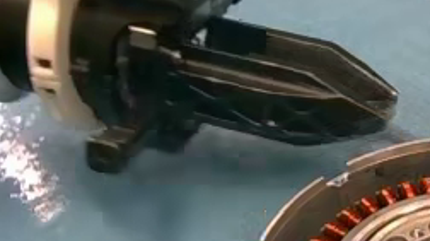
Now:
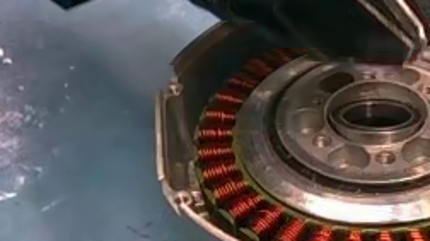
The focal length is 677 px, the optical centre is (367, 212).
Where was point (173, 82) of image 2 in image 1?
out of view
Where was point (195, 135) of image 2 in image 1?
out of view
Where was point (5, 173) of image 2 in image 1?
out of view
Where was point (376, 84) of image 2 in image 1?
out of view
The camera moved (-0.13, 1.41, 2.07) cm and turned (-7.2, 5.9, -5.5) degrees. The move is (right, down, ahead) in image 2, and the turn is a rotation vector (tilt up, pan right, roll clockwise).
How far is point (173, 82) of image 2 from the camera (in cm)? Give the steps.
In image 1: out of view, so can't triangulate
Depth by eye: about 14.8 cm
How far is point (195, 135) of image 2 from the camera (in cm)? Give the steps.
In image 1: out of view, so can't triangulate
Depth by eye: about 14.7 cm
